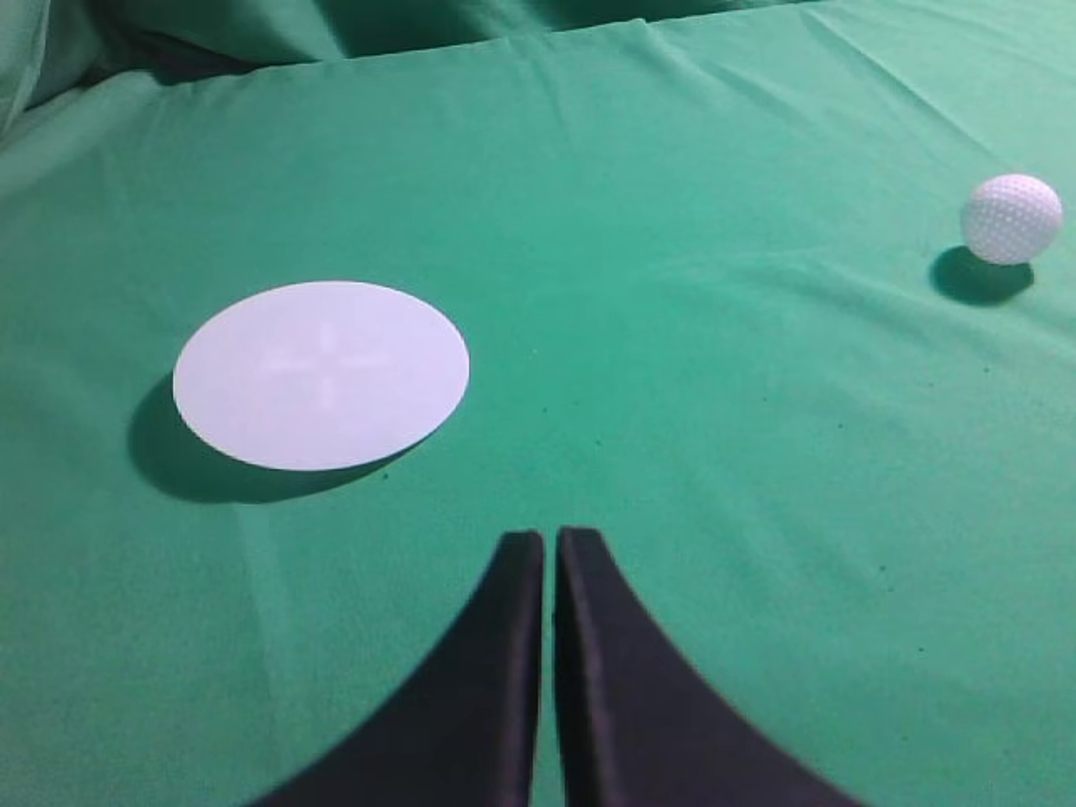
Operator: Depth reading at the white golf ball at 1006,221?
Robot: Roughly 35.9 cm.
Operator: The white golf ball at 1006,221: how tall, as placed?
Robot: It's 3.9 cm tall.
